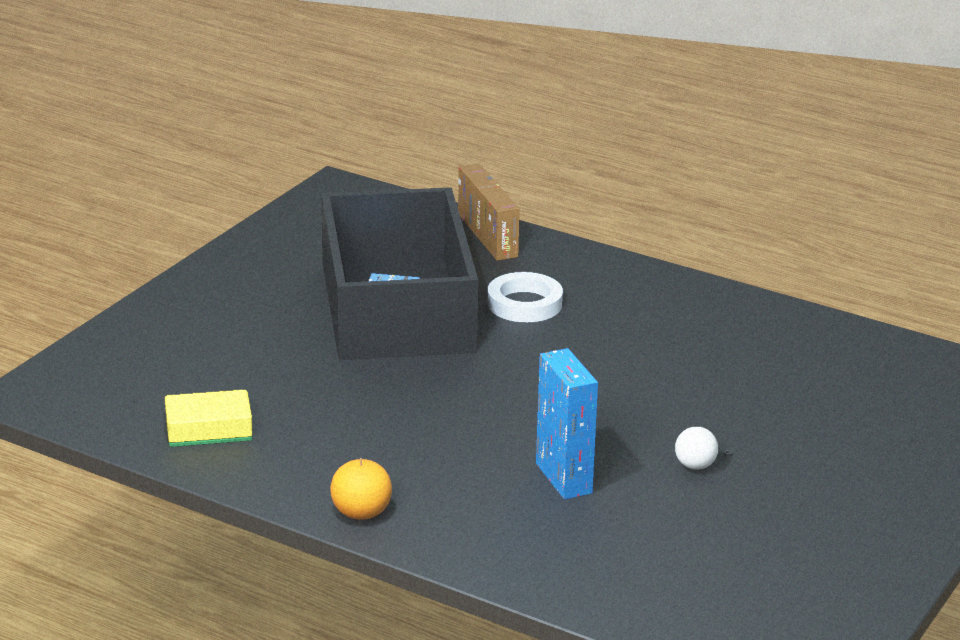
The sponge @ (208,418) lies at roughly ten feet from the camera.
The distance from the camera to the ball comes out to ten feet.
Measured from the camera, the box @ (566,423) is ten feet away.
